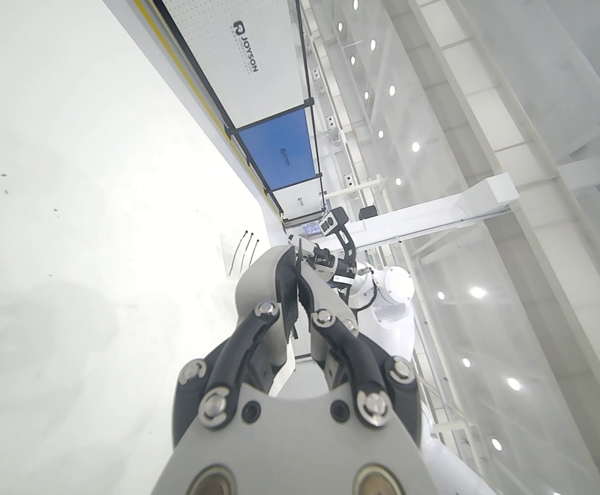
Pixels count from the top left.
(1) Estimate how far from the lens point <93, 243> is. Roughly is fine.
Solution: Point <93, 243> sits about 17 cm away.
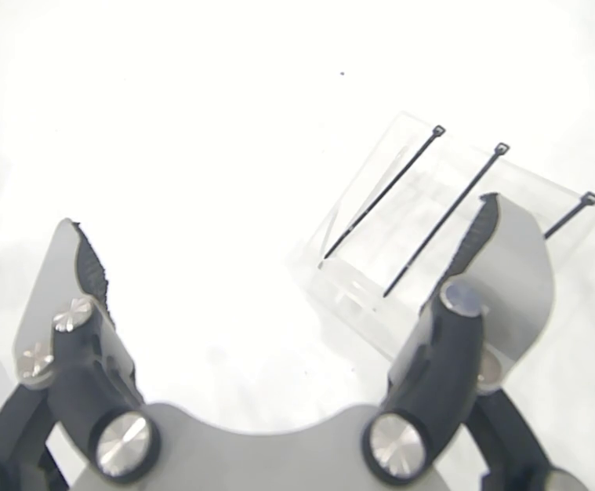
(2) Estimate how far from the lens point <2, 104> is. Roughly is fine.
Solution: Point <2, 104> sits about 37 cm away.
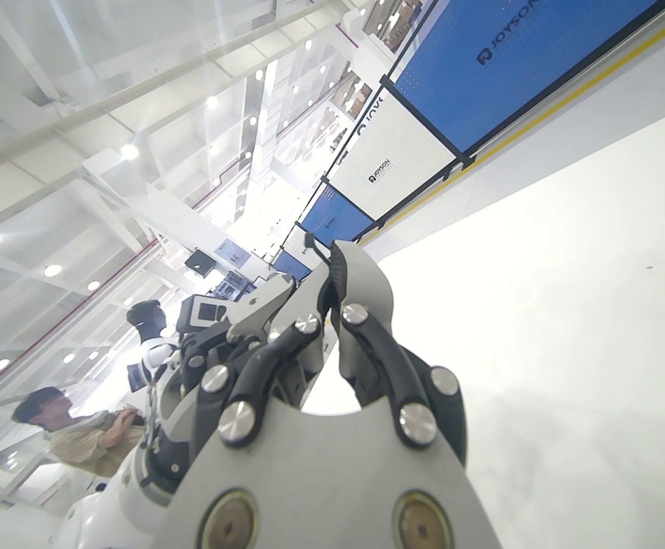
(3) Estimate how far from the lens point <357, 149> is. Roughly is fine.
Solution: Point <357, 149> sits about 240 cm away.
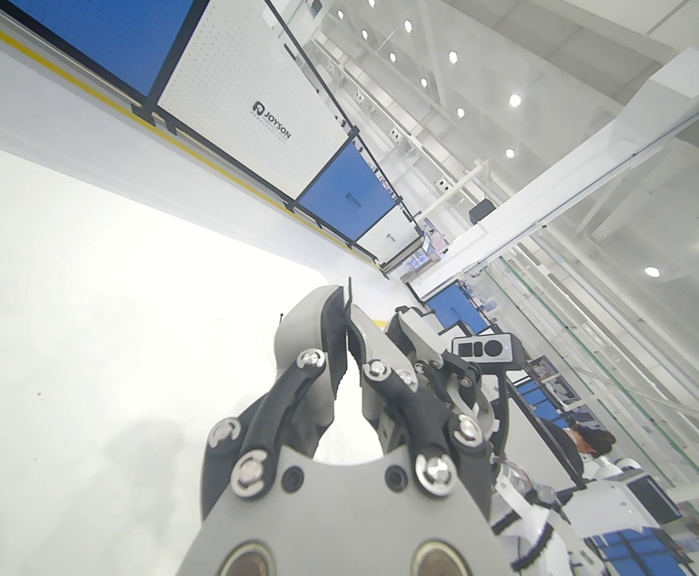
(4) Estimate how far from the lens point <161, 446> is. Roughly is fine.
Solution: Point <161, 446> sits about 23 cm away.
